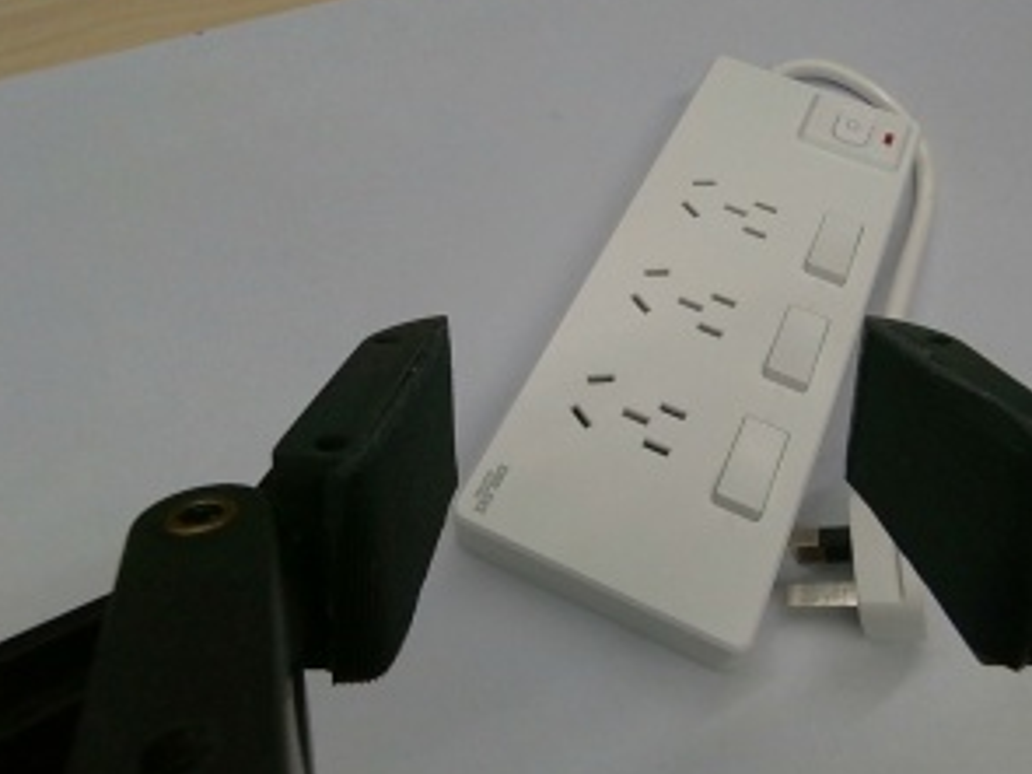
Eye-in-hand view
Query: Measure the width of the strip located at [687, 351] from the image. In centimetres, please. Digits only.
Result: 9
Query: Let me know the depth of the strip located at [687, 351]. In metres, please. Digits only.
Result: 0.23
